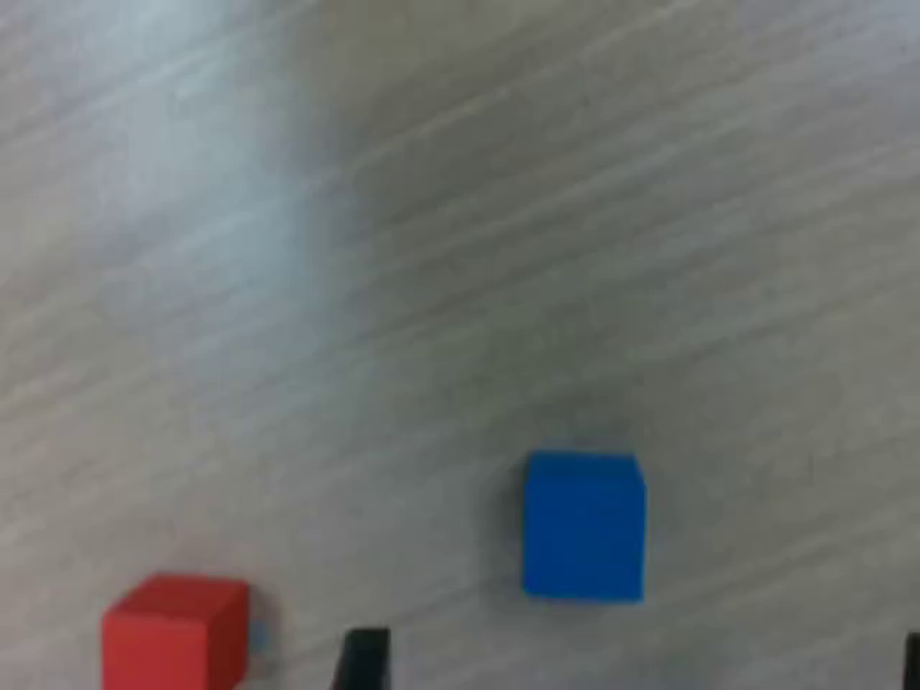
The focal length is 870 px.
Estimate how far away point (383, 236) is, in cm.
20.8
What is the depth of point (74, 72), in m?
0.212
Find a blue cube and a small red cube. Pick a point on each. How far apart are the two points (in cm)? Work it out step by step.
Blue cube: at (582, 496), depth ≈ 18.4 cm
Small red cube: at (177, 633), depth ≈ 19.9 cm
Difference in the image plane ≈ 9.5 cm
Depth difference = 19.9 - 18.4 = 1.5 cm
Straight-line distance = sqrt(difference in the image plane^2 + depth difference^2) = sqrt(9.5^2 + 1.5^2) = 9.6 cm
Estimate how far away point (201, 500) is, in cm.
22.3
